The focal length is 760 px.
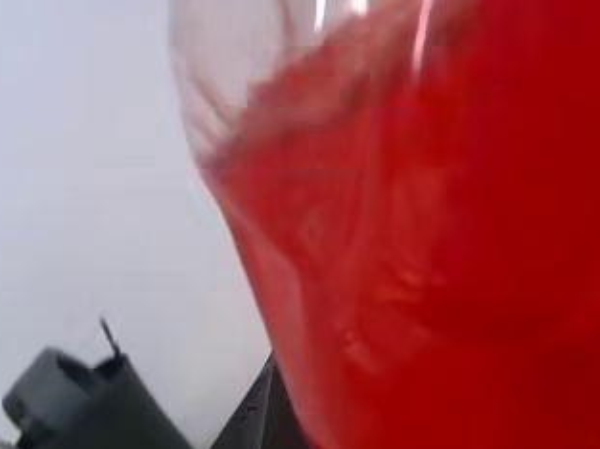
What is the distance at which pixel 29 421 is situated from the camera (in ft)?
1.54

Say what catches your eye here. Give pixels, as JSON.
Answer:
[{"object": "bright red translucent drink", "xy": [581, 283]}]

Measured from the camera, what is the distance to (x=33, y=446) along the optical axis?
508 mm

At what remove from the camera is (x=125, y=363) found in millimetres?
471

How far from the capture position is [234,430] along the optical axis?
0.07m
